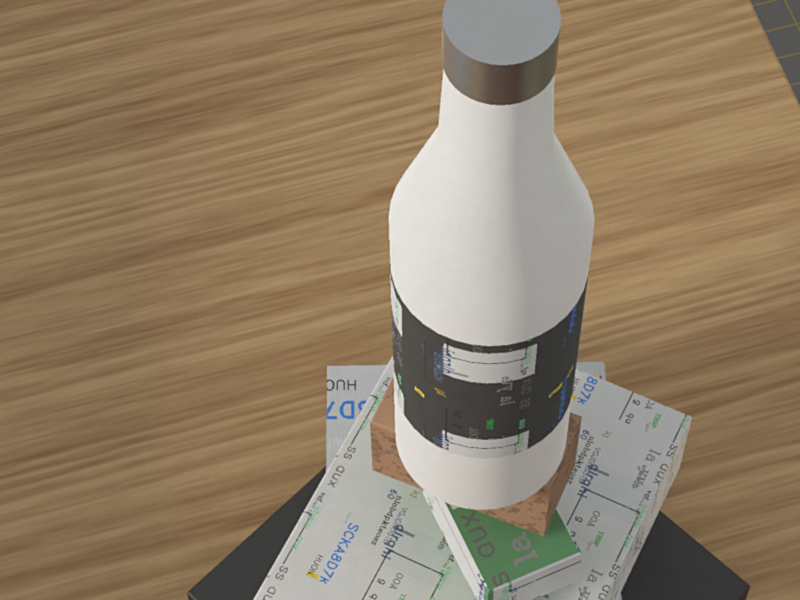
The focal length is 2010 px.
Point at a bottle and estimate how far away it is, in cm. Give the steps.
Position in the image: (489, 266)
Endpoints: (390, 255), (590, 255)
Span in pixels = 590 - 390 = 200 px
True span: about 5.8 cm
Depth = focal length * true span / span in pixels = 2010 * 5.8 / 200 = 58.3 cm
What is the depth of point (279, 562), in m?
0.755
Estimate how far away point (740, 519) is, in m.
0.883
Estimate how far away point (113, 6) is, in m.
1.033
